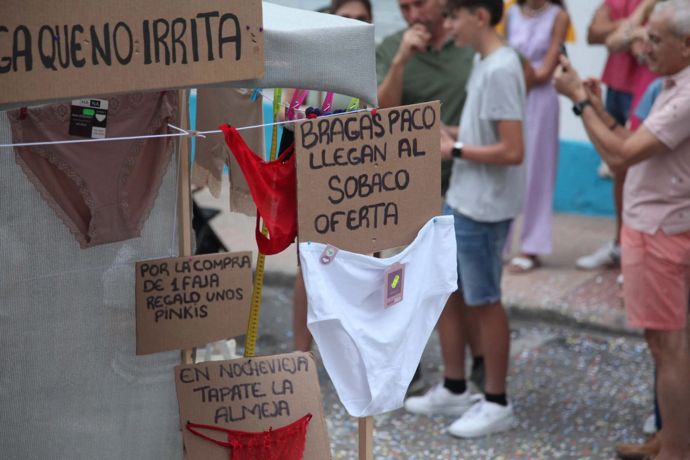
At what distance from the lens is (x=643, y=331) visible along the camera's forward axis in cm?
934

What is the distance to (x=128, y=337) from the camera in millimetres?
5301

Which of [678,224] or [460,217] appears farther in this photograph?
[460,217]

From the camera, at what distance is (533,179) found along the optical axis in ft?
36.8

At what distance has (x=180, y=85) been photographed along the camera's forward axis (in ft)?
11.6

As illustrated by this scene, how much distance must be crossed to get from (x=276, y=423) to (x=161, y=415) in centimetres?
92

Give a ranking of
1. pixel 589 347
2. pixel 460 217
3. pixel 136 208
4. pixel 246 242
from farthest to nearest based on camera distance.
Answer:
pixel 246 242 > pixel 589 347 > pixel 460 217 > pixel 136 208

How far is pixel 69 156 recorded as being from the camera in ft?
15.8

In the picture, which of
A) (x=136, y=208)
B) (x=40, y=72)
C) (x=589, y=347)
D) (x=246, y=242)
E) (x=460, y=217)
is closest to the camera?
(x=40, y=72)

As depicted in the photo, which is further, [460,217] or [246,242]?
[246,242]

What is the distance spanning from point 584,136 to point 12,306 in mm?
9870

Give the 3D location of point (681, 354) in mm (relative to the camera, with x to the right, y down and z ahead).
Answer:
(1342, 497, 5996)

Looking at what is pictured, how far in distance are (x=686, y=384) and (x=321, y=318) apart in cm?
254

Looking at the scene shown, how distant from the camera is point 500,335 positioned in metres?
7.07

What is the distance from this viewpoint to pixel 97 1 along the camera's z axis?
3.30m

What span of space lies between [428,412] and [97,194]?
3.08 m

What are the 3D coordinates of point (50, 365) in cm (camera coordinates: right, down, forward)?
(-99, 46, 507)

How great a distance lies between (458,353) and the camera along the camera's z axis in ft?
24.7

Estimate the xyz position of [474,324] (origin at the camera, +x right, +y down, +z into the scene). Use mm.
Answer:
(673, 494, 7832)

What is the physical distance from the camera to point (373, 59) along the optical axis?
4152 mm

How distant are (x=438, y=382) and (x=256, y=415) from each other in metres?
3.73

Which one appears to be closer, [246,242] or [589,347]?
[589,347]

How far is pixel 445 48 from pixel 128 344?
3.01m
